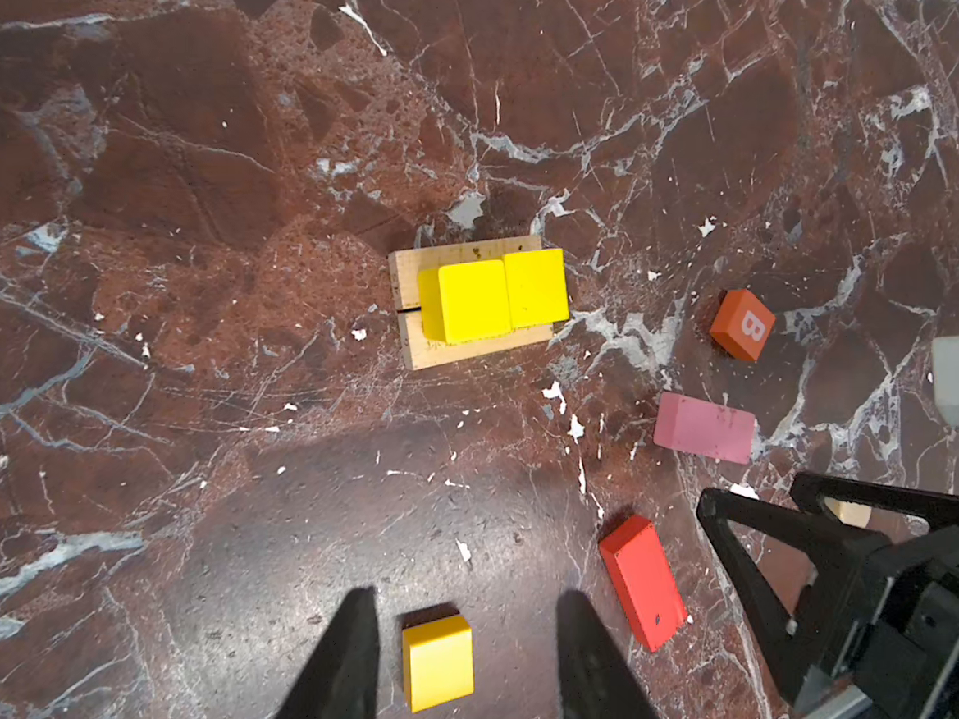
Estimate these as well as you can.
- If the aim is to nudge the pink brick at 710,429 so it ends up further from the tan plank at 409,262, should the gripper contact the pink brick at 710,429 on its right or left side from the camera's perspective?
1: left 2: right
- 1
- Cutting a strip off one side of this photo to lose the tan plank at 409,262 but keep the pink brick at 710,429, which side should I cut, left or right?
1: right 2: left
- 2
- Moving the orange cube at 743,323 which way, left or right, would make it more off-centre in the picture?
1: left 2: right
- 2
